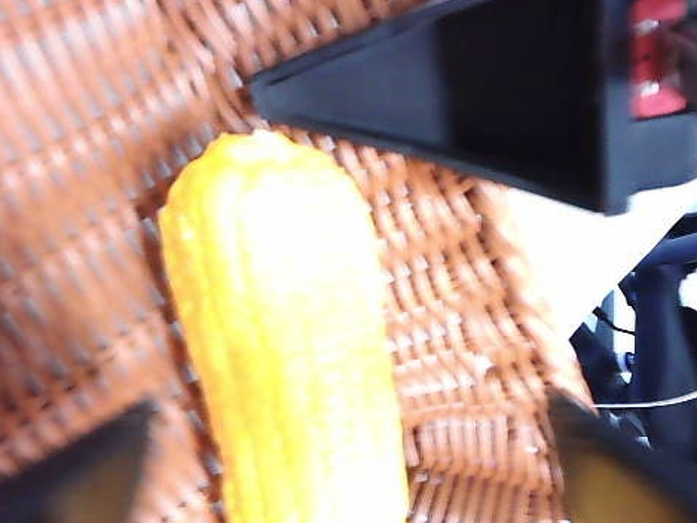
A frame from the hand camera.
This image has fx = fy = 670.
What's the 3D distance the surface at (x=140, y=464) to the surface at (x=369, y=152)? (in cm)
11.5
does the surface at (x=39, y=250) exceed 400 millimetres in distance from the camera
no
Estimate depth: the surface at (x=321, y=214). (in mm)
174
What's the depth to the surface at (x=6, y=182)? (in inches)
7.0
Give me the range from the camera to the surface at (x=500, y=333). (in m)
0.213
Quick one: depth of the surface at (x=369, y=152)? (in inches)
7.9
